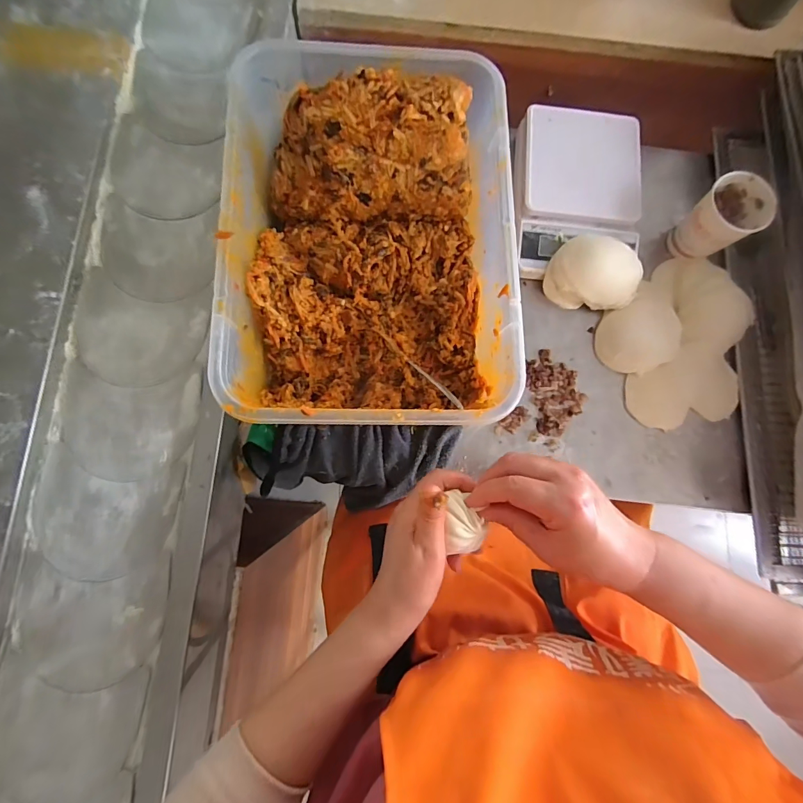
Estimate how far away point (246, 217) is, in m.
0.32
